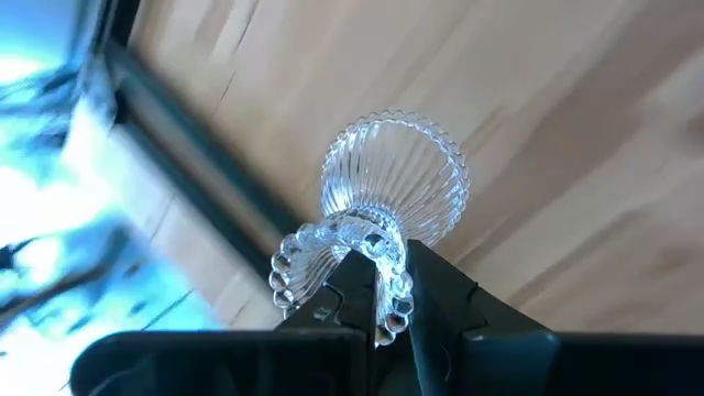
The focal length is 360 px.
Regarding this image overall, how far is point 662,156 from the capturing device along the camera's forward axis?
0.666 feet

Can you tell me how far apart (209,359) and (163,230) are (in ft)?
1.353

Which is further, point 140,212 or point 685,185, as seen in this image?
point 140,212

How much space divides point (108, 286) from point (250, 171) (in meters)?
2.455

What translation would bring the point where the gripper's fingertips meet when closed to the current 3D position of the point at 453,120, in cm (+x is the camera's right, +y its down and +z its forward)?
(5.8, -7.5, 13.6)

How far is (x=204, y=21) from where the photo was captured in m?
0.310

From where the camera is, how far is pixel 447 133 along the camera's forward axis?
0.250 metres

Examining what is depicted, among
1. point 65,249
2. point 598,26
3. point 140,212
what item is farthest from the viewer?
point 65,249

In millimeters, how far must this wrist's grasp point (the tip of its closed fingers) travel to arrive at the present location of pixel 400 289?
16

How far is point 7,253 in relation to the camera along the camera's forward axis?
7.763 ft

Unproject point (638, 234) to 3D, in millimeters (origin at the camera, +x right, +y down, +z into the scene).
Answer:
(176, 21, 219)

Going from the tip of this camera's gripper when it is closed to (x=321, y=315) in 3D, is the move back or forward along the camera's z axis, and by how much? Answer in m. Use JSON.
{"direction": "back", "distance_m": 0.046}

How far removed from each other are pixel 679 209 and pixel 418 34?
19.1cm

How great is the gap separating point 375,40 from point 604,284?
22.8cm

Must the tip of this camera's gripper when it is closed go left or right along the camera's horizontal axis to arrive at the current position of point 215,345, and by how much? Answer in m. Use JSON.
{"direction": "left", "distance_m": 0.024}

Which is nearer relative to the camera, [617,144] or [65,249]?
[617,144]

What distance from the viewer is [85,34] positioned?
0.357 m

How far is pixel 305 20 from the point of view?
0.271 meters

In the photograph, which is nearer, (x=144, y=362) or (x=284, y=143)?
(x=144, y=362)

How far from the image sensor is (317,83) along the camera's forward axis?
0.921ft

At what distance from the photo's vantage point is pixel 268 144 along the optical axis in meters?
0.316

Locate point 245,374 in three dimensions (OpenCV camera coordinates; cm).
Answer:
(-1.1, 1.8, 3.6)

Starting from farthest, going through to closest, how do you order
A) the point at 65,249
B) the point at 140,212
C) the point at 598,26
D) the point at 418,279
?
the point at 65,249 → the point at 140,212 → the point at 598,26 → the point at 418,279

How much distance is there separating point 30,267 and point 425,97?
315.8cm

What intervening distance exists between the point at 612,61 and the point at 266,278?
31.3cm

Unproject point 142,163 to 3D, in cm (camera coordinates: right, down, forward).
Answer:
(-22.5, -4.0, 37.5)

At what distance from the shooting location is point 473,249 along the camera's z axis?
26.4 centimetres
